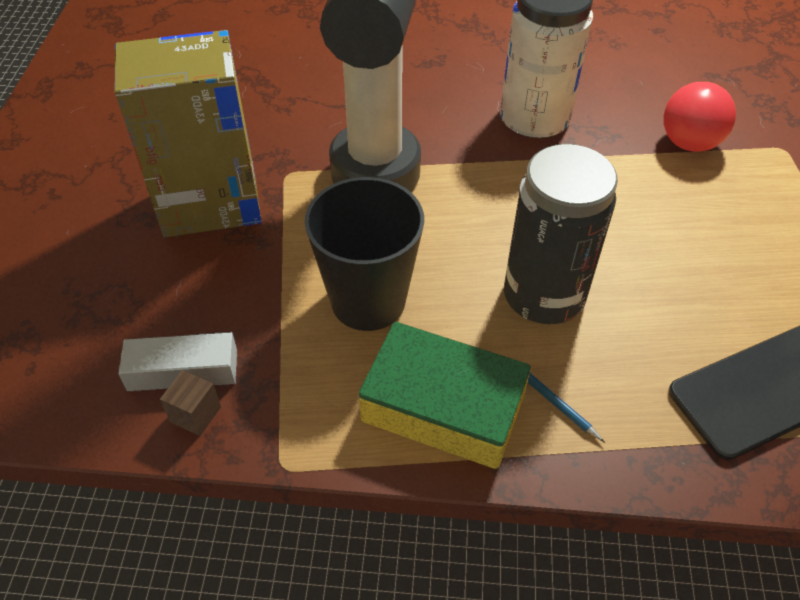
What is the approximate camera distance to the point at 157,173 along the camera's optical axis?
67.2cm

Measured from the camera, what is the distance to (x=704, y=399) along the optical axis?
0.617 m

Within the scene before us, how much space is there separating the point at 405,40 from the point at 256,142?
23.3 centimetres

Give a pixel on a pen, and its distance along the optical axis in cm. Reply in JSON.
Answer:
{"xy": [563, 407], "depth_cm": 61.3}

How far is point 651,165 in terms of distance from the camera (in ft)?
2.598

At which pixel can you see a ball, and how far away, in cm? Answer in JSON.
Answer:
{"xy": [699, 116], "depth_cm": 75.5}

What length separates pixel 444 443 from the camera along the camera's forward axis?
23.11 inches

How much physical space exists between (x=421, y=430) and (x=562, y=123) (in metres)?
0.380

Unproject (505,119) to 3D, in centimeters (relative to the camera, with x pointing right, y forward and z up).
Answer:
(10.8, 81.8, 18.4)

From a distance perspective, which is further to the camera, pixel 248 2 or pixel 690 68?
pixel 248 2

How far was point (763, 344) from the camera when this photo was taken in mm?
649

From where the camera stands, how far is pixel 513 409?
573mm

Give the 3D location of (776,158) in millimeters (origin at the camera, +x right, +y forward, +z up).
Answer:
(375, 799, 141)

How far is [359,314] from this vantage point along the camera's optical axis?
2.109 feet

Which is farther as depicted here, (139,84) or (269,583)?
(269,583)

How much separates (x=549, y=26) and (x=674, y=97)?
0.154m

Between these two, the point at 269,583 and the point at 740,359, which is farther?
the point at 269,583

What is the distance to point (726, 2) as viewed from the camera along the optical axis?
0.972 metres

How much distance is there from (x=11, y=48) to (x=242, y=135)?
1.750 metres
